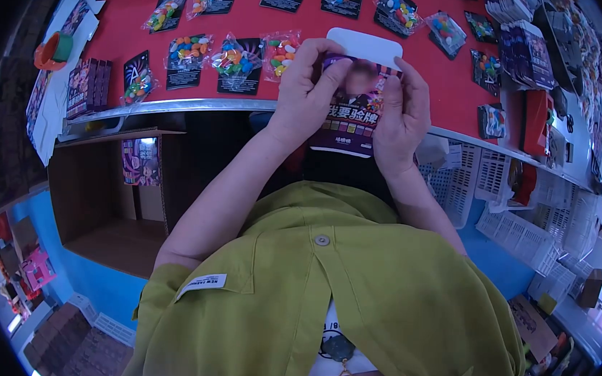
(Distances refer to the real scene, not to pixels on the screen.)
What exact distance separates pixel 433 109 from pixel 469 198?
0.834 meters

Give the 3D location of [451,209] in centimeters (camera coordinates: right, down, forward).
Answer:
(79.0, 11.6, 97.5)

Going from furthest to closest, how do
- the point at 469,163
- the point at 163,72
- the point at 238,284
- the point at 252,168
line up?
the point at 469,163 > the point at 163,72 > the point at 252,168 > the point at 238,284

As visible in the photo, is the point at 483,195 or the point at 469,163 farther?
the point at 469,163

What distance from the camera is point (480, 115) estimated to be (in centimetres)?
28.7

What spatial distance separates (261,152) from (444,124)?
0.292 m

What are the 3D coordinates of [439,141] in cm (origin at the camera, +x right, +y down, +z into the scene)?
(66.4, -22.7, 89.9)

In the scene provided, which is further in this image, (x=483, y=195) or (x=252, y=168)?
(x=483, y=195)

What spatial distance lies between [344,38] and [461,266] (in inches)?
10.27

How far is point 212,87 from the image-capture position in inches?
10.88

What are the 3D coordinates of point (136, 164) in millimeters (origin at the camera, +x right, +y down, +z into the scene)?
(-597, -85, 638)

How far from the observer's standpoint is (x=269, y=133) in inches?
9.09

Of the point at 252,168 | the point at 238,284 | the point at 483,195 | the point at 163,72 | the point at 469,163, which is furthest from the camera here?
the point at 469,163

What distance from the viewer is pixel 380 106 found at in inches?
8.95

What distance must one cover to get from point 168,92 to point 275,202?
0.789 feet

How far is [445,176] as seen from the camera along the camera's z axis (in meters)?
0.989

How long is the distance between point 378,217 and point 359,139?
0.394 ft

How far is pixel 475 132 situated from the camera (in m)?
0.296

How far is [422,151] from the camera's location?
90.8cm

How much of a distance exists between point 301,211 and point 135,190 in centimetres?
85.6

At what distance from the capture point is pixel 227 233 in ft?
0.777

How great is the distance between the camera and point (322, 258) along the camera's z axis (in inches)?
6.98
